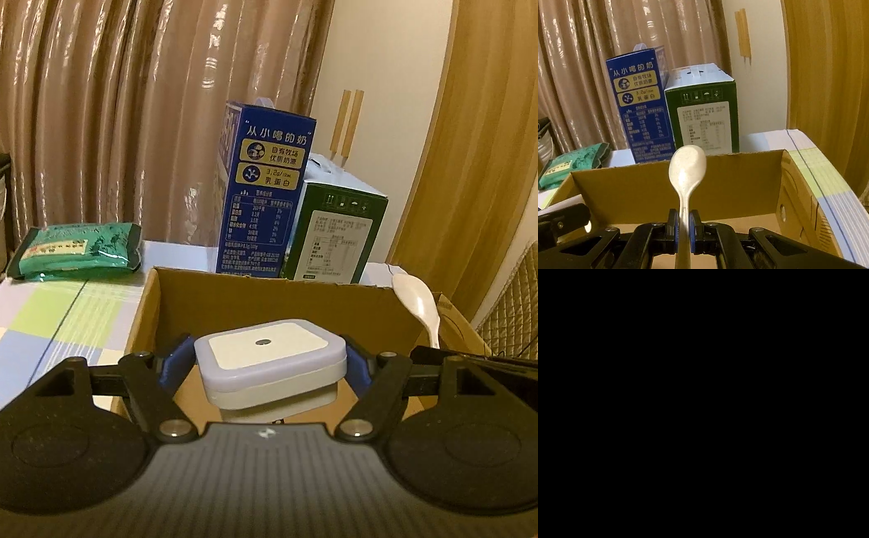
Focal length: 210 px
Prompt: what's the real distance the spot at <771, 54> to the upright white plastic spoon located at <687, 172>
Report lengths in cm.
Response: 59 cm.

Prompt: what's the real distance the spot at <625, 145> to the spot at <648, 113>
Report lengths in cm.
Response: 106 cm.

Prompt: what's the real distance the spot at <803, 208> to the spot at <776, 147>
Report lengths in cm.
Response: 32 cm.

Prompt: what's the real distance the spot at <732, 253> to the spot at <634, 187>
Report lengths in cm.
Response: 25 cm.

Prompt: how much behind the upright white plastic spoon located at <687, 172> is the spot at <625, 145>
Report lengths in cm.
Response: 118 cm.

Prompt: whether the spot at <634, 187> is farther from the viewer than the spot at <732, 253>
Answer yes or no.
Response: Yes.

